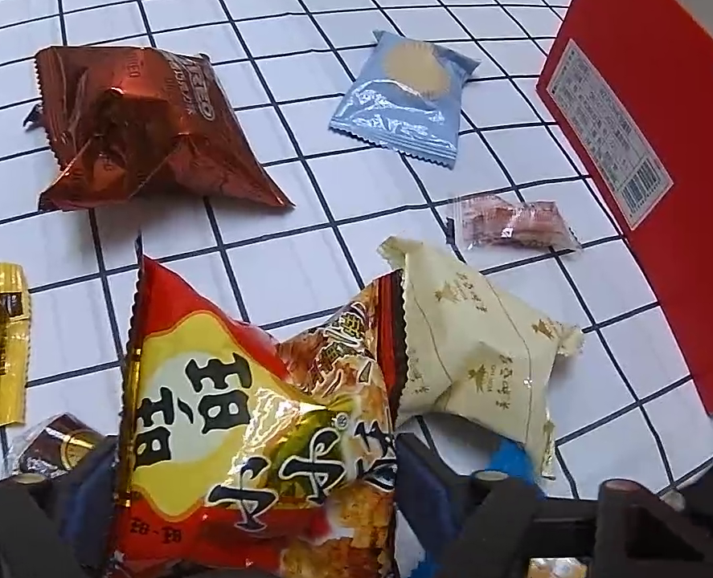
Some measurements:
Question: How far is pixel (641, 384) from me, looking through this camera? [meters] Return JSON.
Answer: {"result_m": 0.241}

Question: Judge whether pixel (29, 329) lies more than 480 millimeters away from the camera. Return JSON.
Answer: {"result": false}

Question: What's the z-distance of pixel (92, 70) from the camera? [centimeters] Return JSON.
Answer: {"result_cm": 19.7}

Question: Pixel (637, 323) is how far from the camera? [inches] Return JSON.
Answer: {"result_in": 10.2}

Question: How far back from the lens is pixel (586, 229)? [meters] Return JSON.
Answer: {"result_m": 0.281}

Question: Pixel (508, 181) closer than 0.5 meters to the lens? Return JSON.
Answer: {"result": true}

